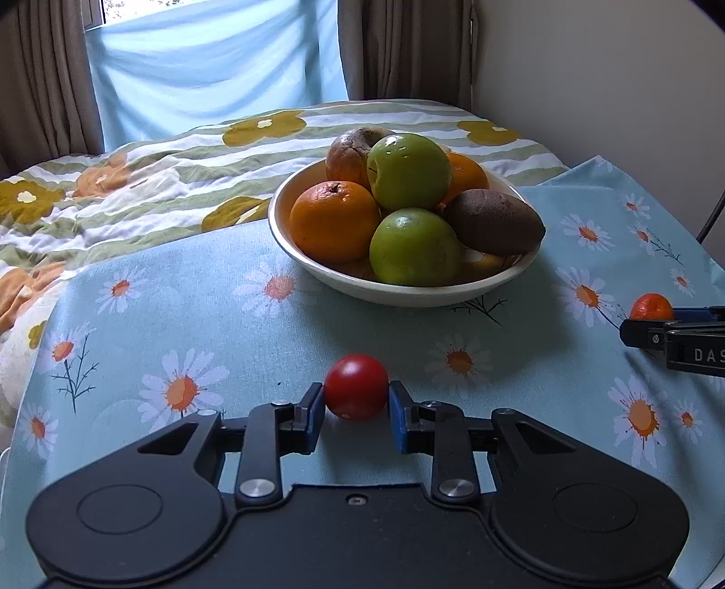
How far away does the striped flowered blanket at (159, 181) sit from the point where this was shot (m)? Approximately 0.741m.
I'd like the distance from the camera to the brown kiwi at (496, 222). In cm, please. It's 18.3cm away.
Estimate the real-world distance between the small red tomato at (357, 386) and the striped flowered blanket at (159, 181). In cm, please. 88.7cm
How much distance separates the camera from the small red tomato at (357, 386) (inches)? Approximately 5.6in.
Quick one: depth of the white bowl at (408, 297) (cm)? Close to 17.8cm.
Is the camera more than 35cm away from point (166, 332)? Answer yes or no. no
